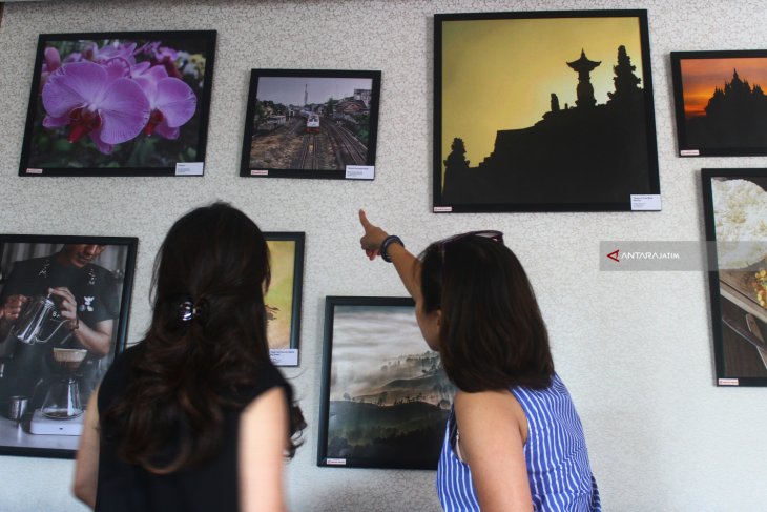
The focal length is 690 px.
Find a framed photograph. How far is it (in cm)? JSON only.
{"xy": [544, 111], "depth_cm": 196.4}
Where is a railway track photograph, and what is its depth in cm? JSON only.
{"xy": [310, 122], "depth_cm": 202.2}
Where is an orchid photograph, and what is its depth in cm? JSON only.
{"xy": [120, 104], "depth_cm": 206.5}
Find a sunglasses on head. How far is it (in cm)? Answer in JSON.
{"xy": [472, 233], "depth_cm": 141.0}
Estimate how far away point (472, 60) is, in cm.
200.4
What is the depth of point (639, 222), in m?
1.903
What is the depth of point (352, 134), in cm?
199.8
